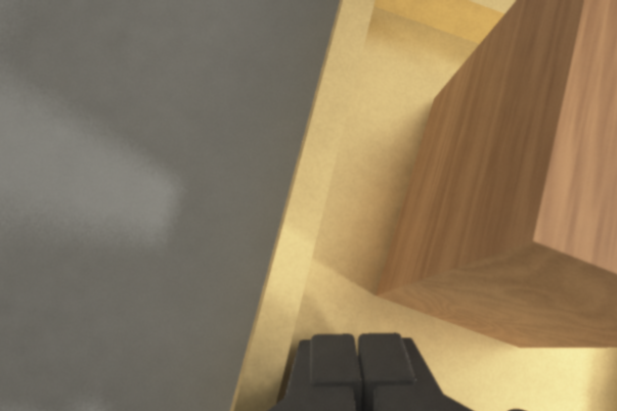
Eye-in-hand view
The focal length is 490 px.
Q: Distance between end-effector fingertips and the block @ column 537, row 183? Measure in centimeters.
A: 5.9 cm
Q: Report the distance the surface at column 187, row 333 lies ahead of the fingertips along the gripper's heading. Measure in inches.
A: 0.3 in
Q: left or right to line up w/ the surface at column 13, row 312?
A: left
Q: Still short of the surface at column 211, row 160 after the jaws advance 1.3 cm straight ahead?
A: yes
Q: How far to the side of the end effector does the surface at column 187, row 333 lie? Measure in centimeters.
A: left: 3.7 cm
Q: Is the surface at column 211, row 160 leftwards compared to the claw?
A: yes
